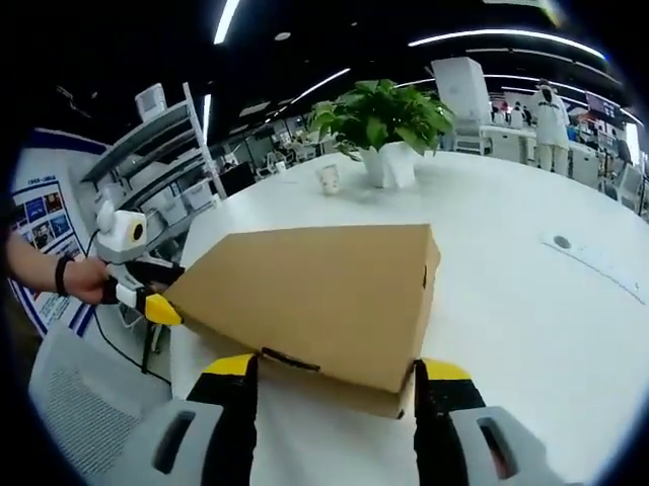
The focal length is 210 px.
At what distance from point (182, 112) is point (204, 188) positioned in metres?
0.878

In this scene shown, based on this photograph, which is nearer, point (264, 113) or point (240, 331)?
point (240, 331)

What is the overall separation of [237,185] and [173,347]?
8.114 ft

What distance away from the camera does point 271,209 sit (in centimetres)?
68.7

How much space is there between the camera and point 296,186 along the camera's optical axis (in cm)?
86.2

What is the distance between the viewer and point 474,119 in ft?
6.498

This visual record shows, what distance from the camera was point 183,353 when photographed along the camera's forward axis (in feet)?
0.805

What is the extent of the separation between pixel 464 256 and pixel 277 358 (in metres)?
0.274

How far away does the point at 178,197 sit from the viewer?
1.611m

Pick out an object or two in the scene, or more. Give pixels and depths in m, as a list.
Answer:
- small paper cup [329,179]: 0.608 m

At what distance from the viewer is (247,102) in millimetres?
3878

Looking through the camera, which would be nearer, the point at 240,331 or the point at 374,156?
the point at 240,331

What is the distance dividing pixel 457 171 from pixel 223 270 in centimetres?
69.8

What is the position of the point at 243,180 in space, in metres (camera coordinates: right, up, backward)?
(-1.136, 1.005, -2.349)

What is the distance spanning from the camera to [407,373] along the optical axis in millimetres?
84

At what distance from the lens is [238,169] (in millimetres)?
2262

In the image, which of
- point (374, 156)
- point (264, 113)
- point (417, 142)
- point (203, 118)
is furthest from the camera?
point (264, 113)

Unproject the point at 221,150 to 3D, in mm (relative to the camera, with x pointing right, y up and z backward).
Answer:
(-3262, 3193, -4900)
